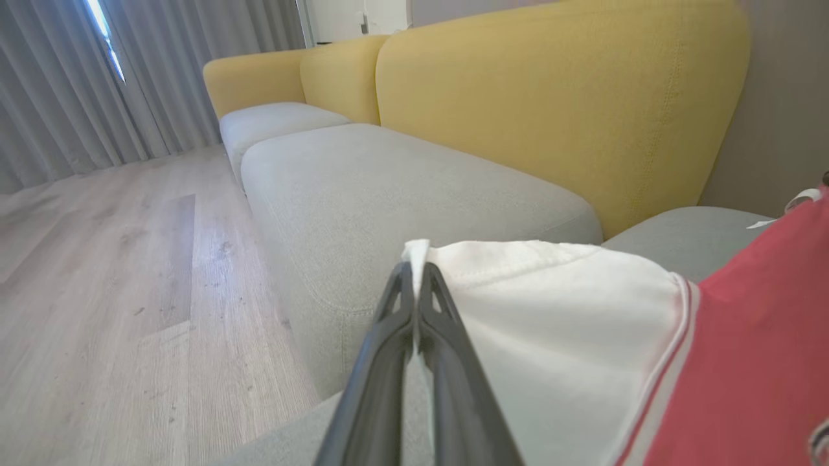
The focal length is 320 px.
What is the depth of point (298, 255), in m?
0.514
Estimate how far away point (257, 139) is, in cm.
130.0
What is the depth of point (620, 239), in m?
0.453
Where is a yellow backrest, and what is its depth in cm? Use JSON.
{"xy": [579, 89], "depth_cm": 60.0}
